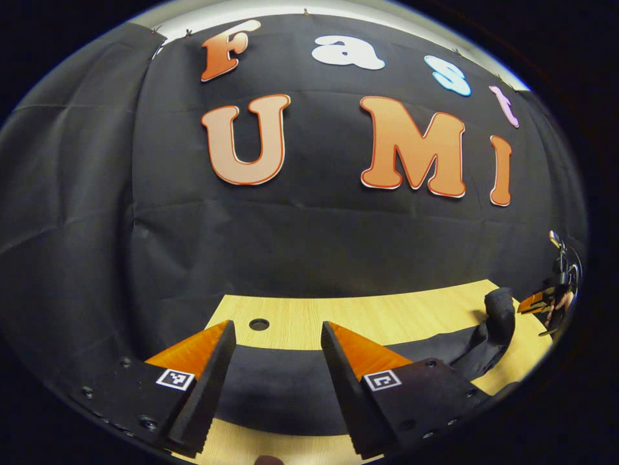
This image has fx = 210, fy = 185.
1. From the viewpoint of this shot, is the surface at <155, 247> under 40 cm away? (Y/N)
N
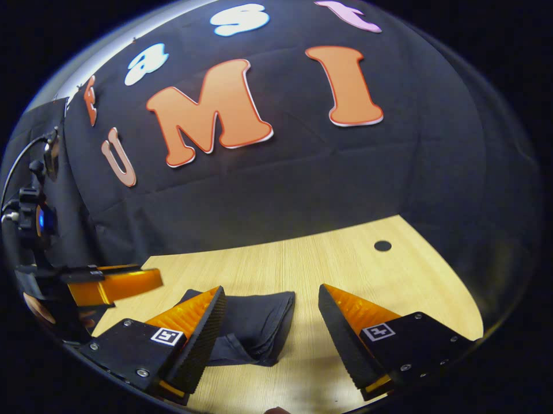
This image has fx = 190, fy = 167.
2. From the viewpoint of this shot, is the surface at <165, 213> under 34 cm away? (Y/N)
N
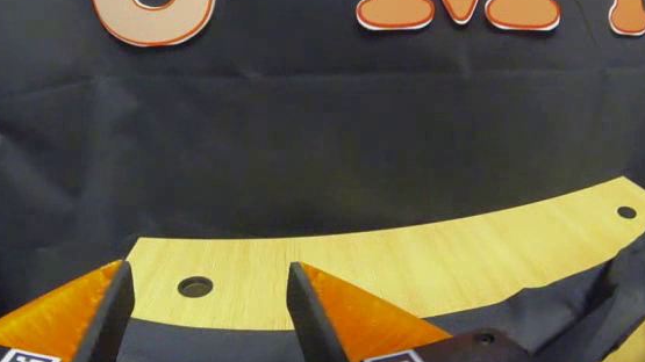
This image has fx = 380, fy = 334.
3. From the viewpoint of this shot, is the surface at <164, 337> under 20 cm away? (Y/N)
N
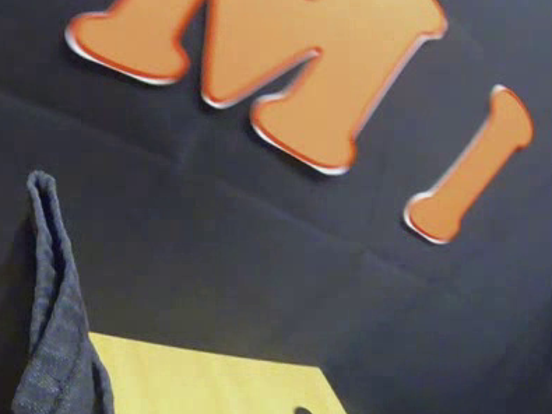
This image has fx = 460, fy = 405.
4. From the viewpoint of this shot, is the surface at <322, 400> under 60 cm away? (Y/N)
N
